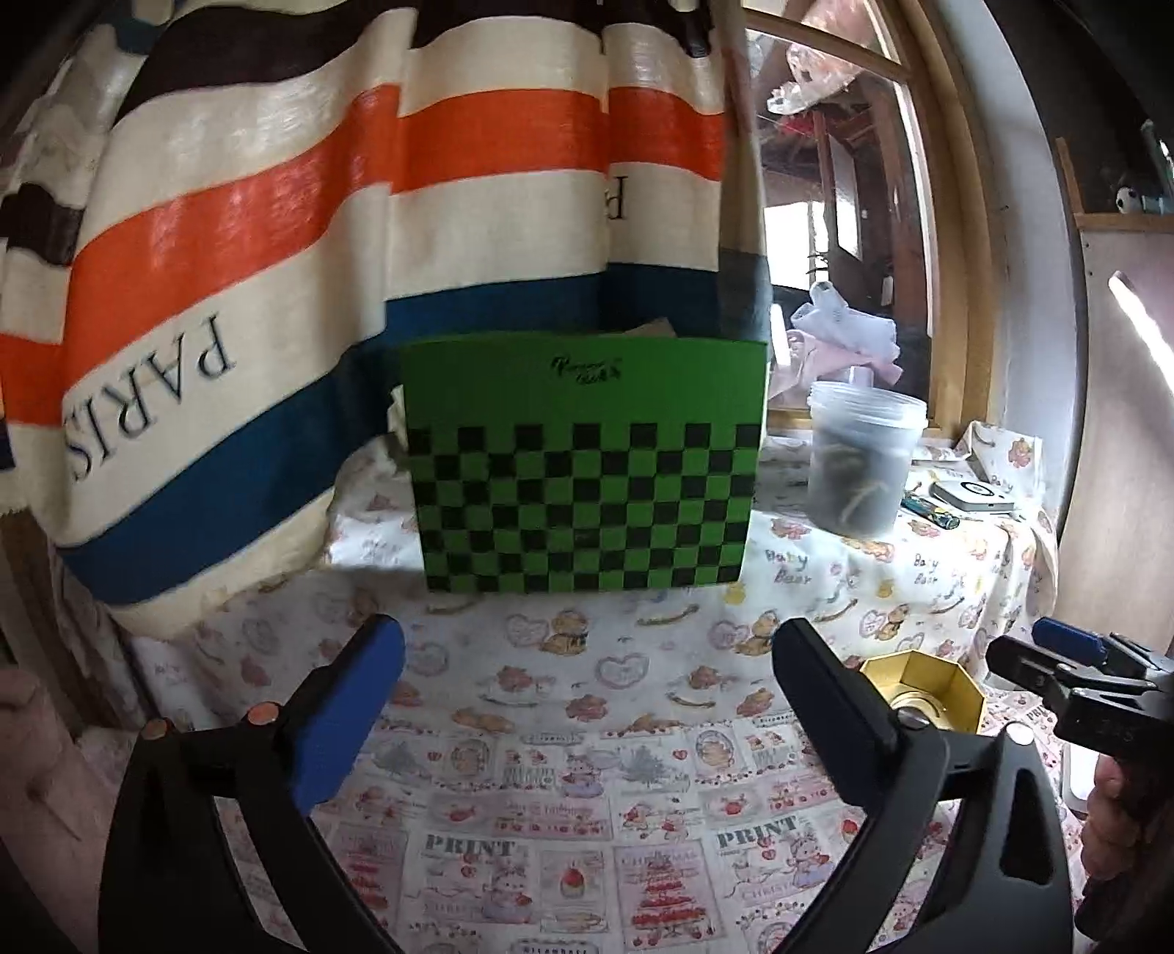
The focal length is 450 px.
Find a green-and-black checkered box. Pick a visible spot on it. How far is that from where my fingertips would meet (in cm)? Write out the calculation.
Where the fingertips would meet: at (583, 607), depth: about 13.1 cm
Green-and-black checkered box: at (582, 470), depth: about 21.3 cm
Ahead = object depth - fingertip depth = 21.3 - 13.1 = 8.2 cm
Right of the fingertips: about 0.0 cm
Down from the fingertips: about -4.4 cm
Distance = sqrt(ahead^2 + right^2 + down^2) = sqrt(8.2^2 + 0.0^2 + (-4.4)^2) = 9.3 cm
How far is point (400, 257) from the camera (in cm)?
25.6
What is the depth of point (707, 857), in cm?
19.4
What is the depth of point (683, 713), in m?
0.306
